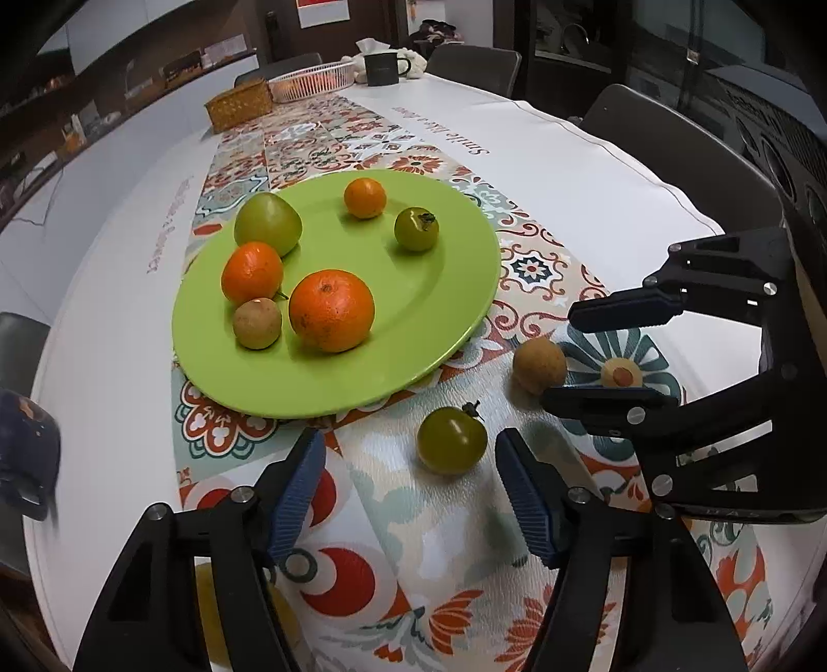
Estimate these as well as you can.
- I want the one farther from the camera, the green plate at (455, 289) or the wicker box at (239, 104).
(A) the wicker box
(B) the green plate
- A
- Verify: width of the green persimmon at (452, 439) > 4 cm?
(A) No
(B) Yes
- A
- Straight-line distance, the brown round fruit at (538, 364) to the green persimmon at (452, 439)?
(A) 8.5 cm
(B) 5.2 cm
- B
